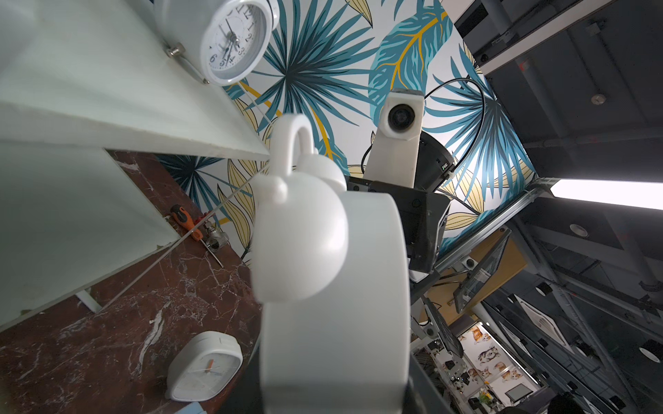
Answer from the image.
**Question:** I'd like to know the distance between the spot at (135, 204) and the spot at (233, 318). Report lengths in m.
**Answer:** 0.366 m

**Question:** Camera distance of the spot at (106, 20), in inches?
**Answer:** 4.9 in

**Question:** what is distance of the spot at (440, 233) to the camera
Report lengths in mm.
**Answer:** 177 mm

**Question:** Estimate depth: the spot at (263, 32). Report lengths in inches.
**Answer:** 8.7 in

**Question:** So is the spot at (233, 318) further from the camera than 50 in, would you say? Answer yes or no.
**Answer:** no

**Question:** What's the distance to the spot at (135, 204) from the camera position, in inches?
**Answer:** 11.7 in

